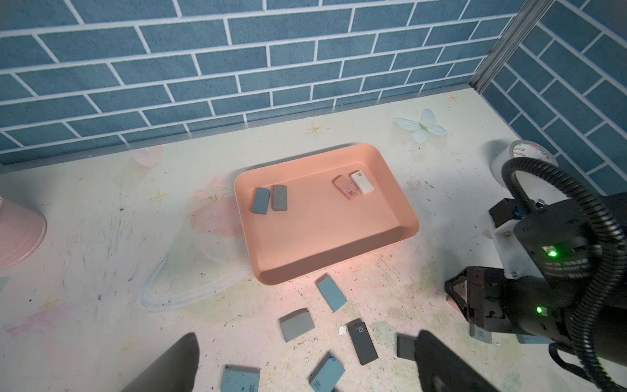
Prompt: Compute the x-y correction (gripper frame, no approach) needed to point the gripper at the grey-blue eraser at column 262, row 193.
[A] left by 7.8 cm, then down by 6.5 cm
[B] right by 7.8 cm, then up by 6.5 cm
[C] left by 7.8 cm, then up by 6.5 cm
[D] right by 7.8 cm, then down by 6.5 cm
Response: A

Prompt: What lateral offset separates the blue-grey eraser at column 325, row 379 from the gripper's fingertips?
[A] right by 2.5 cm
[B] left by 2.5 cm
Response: A

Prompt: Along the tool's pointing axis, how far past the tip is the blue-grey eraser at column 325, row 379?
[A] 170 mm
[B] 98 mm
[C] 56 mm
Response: B

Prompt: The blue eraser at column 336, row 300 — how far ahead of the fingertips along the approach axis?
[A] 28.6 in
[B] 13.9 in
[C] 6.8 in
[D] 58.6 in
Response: C

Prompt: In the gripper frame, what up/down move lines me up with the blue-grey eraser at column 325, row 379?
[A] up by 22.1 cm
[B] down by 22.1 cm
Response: B

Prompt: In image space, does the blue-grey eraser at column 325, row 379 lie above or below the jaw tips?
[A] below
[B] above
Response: A

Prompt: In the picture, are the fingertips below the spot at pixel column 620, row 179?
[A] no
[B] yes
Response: B

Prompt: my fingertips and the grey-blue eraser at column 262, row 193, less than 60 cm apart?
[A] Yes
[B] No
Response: A

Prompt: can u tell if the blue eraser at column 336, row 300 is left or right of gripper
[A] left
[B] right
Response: B

